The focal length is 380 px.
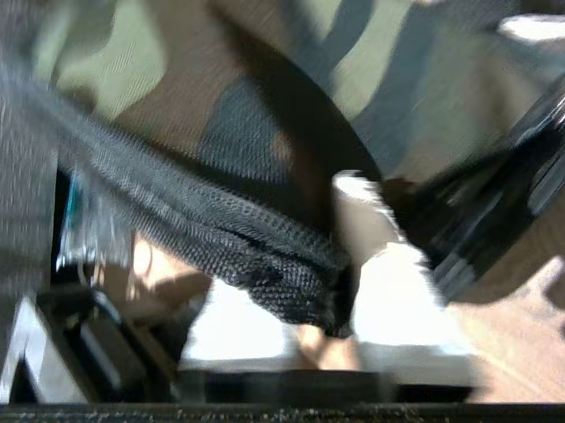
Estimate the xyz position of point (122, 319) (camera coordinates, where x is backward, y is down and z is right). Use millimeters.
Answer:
(-422, 122, -179)

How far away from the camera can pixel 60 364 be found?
1.190ft

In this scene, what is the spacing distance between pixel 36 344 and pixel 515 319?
0.475 metres

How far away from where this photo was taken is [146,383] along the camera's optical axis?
14.57 inches

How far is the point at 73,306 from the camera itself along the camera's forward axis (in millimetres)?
422

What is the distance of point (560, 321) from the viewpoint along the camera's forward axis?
320mm

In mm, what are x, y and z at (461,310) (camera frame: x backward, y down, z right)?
(-369, 97, 174)

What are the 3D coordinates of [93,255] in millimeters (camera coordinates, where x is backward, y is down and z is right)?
(-788, 92, -396)

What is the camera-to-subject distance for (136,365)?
1.232 ft

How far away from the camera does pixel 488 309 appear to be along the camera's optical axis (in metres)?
0.354

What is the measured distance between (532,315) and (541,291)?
0.023 metres

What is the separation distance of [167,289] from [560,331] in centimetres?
56.2

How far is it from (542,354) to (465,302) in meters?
0.073

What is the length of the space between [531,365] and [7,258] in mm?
867

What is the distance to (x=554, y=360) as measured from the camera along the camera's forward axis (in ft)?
1.066

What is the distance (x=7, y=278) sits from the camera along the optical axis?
751 millimetres

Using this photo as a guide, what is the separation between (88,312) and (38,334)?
5.1 cm

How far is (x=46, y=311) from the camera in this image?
0.404 meters
